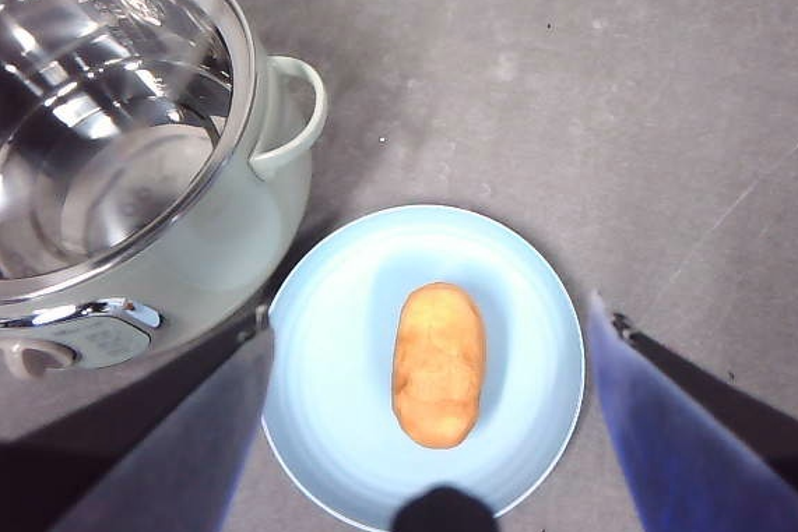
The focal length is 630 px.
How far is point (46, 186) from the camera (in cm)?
44.6
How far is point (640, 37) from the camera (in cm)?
50.6
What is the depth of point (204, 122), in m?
0.46
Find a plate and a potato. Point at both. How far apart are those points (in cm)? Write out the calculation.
Plate: pixel (337, 439), depth ≈ 38.3 cm
Potato: pixel (440, 338), depth ≈ 35.1 cm
Offset in the image plane ≈ 9.2 cm
Depth offset = 38.3 - 35.1 = 3.2 cm
Total distance = √(offset in the image plane² + depth offset²) = √(9.2² + 3.2²) = 9.7 cm
